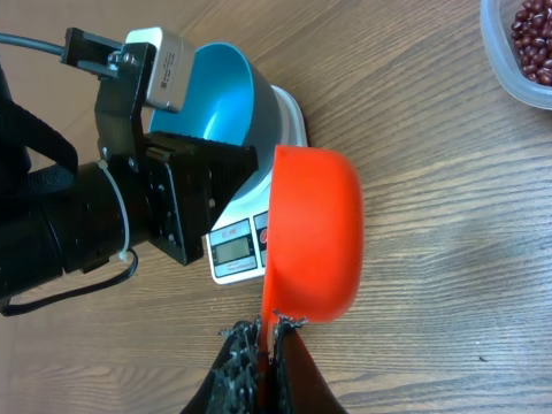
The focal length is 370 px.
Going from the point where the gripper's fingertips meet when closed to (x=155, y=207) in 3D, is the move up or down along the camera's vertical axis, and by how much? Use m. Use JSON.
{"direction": "up", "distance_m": 0.034}

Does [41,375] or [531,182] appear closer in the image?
[531,182]

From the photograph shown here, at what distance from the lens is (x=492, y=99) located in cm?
29.0

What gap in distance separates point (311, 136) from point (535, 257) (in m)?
0.230

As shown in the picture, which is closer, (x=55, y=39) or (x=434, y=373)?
(x=434, y=373)

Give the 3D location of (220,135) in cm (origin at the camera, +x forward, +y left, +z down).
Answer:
(43.5, 6.5, -8.4)

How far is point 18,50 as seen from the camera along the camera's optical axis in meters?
0.646

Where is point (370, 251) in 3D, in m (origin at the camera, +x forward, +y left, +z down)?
(0.333, -0.084, 0.039)

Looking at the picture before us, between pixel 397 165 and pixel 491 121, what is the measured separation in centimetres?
7.9

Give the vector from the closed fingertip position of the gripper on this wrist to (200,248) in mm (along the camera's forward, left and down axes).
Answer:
(124, 44, -10)

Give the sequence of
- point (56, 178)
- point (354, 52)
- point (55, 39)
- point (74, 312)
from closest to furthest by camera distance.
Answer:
point (56, 178) → point (354, 52) → point (55, 39) → point (74, 312)

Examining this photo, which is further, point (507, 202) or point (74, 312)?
point (74, 312)

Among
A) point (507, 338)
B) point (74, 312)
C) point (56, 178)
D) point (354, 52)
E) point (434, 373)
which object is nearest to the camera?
point (56, 178)

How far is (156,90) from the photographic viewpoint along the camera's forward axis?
19.8 cm

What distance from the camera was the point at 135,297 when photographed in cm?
56.2

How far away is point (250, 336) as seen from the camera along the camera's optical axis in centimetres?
8.1

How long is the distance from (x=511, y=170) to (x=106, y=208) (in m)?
0.275

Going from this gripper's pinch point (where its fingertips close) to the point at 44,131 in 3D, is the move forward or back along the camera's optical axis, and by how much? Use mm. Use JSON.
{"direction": "forward", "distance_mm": 69}

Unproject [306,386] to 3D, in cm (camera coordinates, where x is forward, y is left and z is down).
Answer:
(6.2, -0.5, 3.0)

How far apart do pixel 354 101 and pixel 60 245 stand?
0.959 feet

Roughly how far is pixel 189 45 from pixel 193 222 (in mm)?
98

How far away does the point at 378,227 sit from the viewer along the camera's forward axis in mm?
332

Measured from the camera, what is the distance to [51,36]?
618mm

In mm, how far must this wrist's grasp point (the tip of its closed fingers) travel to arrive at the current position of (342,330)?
260

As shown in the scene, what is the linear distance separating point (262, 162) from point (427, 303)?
0.617 ft

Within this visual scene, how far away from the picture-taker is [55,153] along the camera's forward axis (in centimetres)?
17.1

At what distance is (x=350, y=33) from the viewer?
1.284 ft
